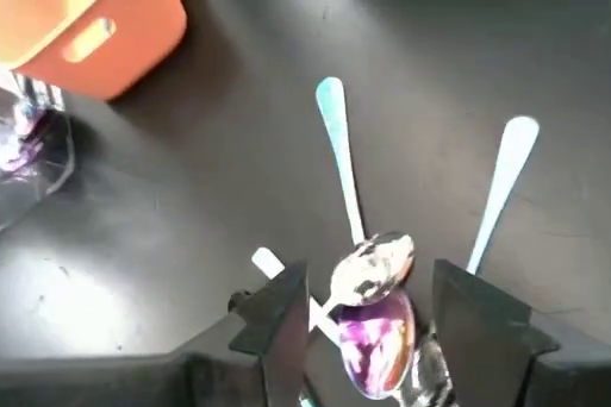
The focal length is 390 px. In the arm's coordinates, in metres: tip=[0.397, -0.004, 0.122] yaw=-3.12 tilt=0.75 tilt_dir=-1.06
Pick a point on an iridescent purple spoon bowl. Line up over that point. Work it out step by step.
Iridescent purple spoon bowl: pixel (371, 343)
Going straight down, the gripper lands at: (448, 301)
Gap right in the picture ≈ -0.036 m
Gap up in the picture ≈ -0.022 m
Picture right, in the arm's axes = (cos(yaw), sin(yaw)) = (cos(-3.12), sin(-3.12)) = (-1.000, -0.022)
Picture up, in the arm's axes = (-sin(yaw), cos(yaw)) = (0.022, -1.000)
Move = gap right × picture right + gap up × picture up = -0.036 × (-1.000, -0.022) + (-0.022) × (0.022, -1.000) = (0.036, 0.023) m
New position = tip + move = (0.397, -0.004) + (0.036, 0.023) = (0.433, 0.019) m
Length of the move = √(0.036² + 0.023²) = 0.043 m
Lined up already (within 0.02 m)? 0.043 ≥ 0.02, so no
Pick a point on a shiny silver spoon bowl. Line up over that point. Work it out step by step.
Shiny silver spoon bowl: pixel (375, 264)
Going straight down, the gripper lands at: (448, 301)
Gap right in the picture ≈ -0.038 m
Gap up in the picture ≈ 0.021 m
Picture right, in the arm's axes = (cos(yaw), sin(yaw)) = (cos(-3.12), sin(-3.12)) = (-1.000, -0.022)
Picture up, in the arm's axes = (-sin(yaw), cos(yaw)) = (0.022, -1.000)
Move = gap right × picture right + gap up × picture up = -0.038 × (-1.000, -0.022) + 0.021 × (0.022, -1.000) = (0.038, -0.020) m
New position = tip + move = (0.397, -0.004) + (0.038, -0.020) = (0.435, -0.024) m
Length of the move = √(0.038² + (-0.020)²) = 0.043 m
Lined up already (within 0.02 m)? 0.043 ≥ 0.02, so no
